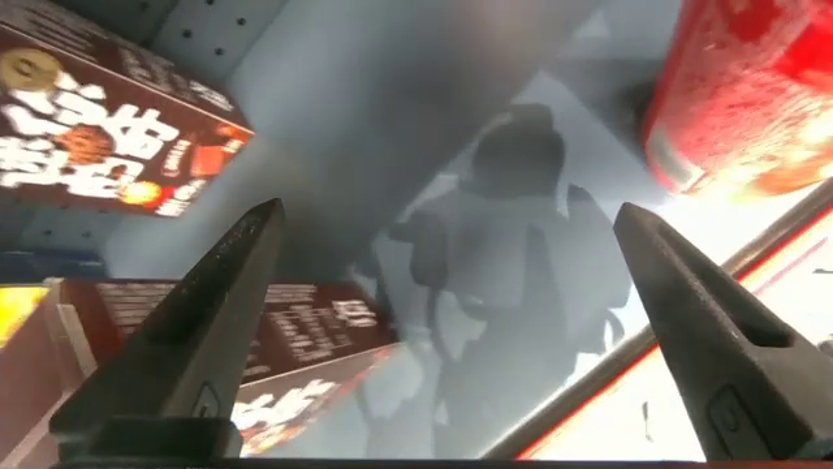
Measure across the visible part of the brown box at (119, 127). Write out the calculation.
Real size ≈ 10.0 cm
Opposite edges: (110, 209), (129, 41)
Apparent size = √((129 - 110)² + (209 - 41)²) = 169 px
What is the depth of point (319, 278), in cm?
25.2
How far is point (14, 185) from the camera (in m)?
0.214
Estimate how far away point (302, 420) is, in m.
0.213
